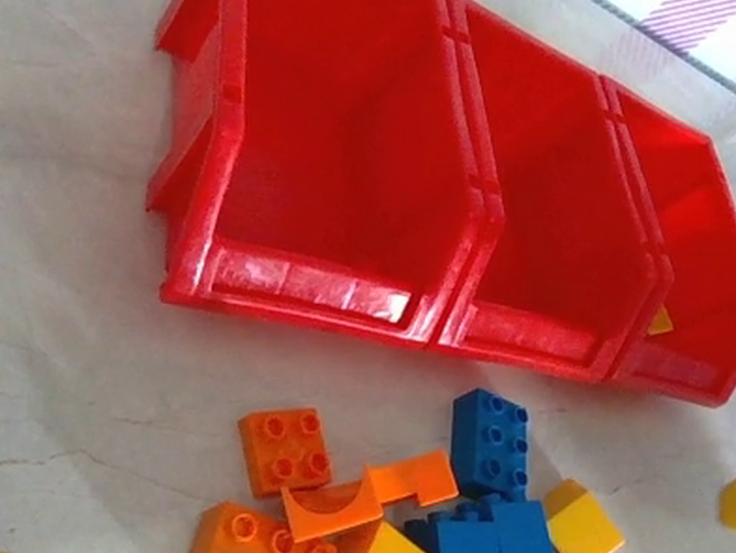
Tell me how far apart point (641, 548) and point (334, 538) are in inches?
8.10

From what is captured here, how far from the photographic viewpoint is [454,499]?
0.329m

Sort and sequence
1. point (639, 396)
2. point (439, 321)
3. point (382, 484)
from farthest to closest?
point (639, 396)
point (439, 321)
point (382, 484)

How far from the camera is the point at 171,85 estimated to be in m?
0.349

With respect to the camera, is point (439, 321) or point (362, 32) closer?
point (439, 321)

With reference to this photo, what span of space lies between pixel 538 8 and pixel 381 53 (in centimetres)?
30.0

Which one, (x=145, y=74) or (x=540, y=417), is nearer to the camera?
(x=145, y=74)

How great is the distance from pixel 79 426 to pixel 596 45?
574 millimetres

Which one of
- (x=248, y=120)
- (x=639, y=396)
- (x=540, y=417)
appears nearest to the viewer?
(x=248, y=120)

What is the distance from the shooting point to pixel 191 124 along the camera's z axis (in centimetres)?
28.8

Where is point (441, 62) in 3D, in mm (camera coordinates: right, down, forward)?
(34, -100, 348)

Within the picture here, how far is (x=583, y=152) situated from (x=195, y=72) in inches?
8.93

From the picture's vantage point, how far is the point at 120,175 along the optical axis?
1.020 ft

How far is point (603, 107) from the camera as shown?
1.393ft

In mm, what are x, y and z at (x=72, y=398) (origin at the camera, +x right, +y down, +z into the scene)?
(-103, 43, 257)

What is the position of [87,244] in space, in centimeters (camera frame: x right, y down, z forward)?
(-10.8, -1.2, 28.7)

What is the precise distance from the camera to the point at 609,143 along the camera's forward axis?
0.413 meters

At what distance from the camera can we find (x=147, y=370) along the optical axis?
278 millimetres

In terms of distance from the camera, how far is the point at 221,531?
0.247m

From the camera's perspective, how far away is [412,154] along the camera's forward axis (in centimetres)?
35.0

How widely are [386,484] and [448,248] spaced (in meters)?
0.102

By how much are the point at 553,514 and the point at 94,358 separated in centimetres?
22.2

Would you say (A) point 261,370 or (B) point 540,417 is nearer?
(A) point 261,370
